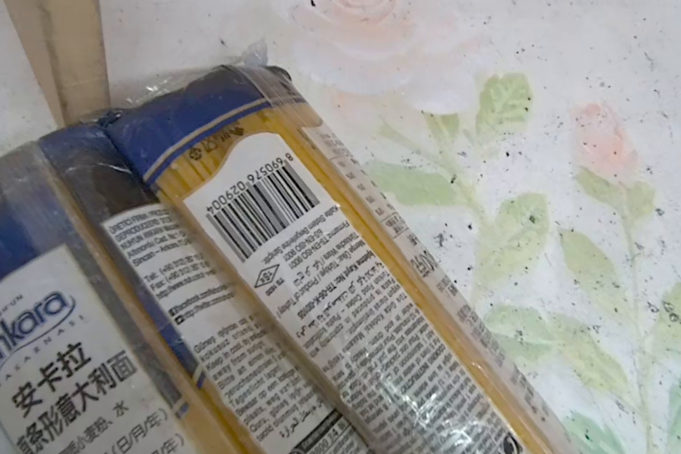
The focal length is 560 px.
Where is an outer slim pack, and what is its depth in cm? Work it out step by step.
Pixel: (231, 146)
Edges: (371, 445), (493, 345)
Apparent size = sqrt((493 - 371)^2 + (445 - 345)^2) = 158 px
Physical size ≈ 5.0 cm
Depth = focal length * physical size / apparent size = 560 * 5.0 / 158 = 17.7 cm
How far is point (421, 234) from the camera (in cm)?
24.3
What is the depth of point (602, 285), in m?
0.270
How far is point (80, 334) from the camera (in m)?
0.151
